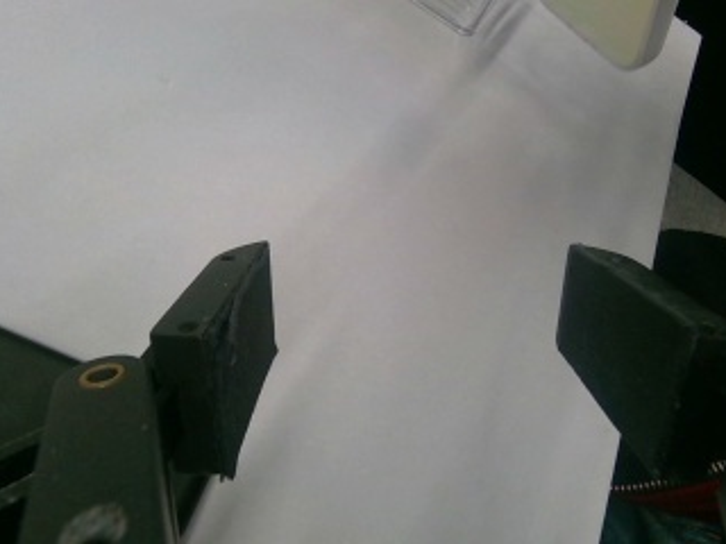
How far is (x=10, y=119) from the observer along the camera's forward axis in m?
0.183

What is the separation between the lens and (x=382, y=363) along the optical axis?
187mm

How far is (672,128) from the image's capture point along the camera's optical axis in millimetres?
346

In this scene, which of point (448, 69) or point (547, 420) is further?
point (448, 69)

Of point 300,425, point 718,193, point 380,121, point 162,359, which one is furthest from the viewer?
point 718,193

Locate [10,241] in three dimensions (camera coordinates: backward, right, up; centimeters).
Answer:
(-16.3, -11.7, 1.0)

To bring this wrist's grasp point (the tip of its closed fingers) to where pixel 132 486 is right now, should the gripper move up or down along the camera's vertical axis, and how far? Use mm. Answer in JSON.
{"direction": "down", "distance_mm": 20}

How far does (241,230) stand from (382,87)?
4.76 inches

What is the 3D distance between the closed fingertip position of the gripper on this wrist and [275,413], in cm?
8.1

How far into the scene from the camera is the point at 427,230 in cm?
22.6

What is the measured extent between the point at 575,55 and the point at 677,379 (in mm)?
338

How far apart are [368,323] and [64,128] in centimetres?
13.9

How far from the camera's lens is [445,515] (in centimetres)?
16.8

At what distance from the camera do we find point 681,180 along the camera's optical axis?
1.268 m

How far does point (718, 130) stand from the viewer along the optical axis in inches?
45.68

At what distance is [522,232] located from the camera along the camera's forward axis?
24.6cm

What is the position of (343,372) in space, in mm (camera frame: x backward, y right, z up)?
(-180, -7, -37)

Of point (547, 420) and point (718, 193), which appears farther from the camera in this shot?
point (718, 193)

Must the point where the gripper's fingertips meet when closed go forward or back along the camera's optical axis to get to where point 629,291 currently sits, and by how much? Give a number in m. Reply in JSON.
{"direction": "back", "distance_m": 0.027}

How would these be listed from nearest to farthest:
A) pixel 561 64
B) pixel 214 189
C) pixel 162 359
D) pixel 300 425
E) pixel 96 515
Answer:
pixel 96 515 → pixel 162 359 → pixel 300 425 → pixel 214 189 → pixel 561 64

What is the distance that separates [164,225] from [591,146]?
0.252 meters

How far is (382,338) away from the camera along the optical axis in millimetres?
192

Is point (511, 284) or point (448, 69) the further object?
point (448, 69)

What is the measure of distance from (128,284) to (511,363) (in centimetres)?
15.2

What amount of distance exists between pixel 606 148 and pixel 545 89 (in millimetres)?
54

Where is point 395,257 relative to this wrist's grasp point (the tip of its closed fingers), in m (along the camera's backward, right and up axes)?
(-0.101, 0.003, 0.008)

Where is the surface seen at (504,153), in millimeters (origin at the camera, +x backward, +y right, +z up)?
(-270, 78, 66)
